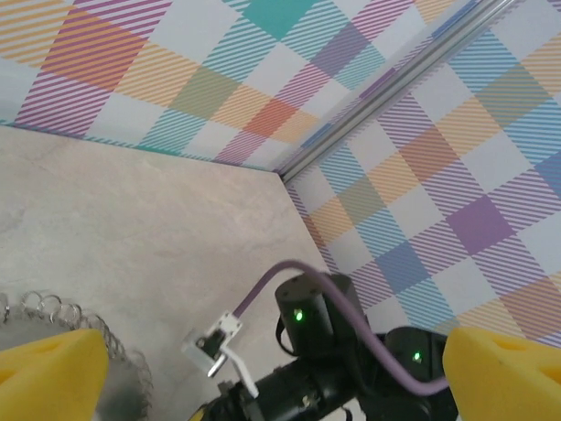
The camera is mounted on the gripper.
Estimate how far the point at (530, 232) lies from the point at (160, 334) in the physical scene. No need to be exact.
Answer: 651 mm
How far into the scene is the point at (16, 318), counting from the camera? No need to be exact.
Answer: 315 mm
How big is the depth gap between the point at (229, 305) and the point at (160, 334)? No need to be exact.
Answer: 108 mm
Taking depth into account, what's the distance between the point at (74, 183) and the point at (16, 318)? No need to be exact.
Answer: 182 mm
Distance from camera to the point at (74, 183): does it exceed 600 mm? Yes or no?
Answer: No
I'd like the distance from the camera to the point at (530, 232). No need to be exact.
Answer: 658 mm
